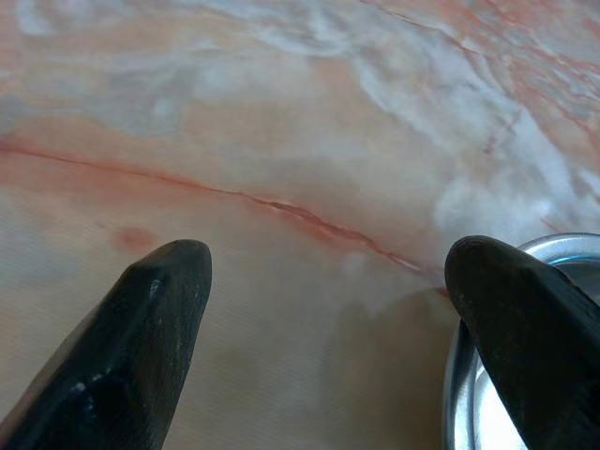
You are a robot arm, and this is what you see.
Depth check: is the spot at pixel (444, 185) in front of the spot at pixel (325, 362) from the camera's point of view? Write 1 for yes and 0 for no. 0
Depth reading at the spot at pixel (382, 397)? Use a full sentence. From where the picture was taken, the spot at pixel (382, 397) is about 12.5 cm away.
So how far away from us is the spot at pixel (355, 28) in this picture? Use a full sentence. The camera is separated from the spot at pixel (355, 28) by 19.9 cm.
What's the depth to the spot at pixel (375, 306)? Use a full sentence. The spot at pixel (375, 306) sits 13.8 cm from the camera.
Is the spot at pixel (391, 292) less than 10 cm out from the lens? Write 1 for yes and 0 for no. 0
i need the depth for the spot at pixel (357, 357)
Use a full sentence. The distance between the lens and the spot at pixel (357, 357) is 12.9 cm.
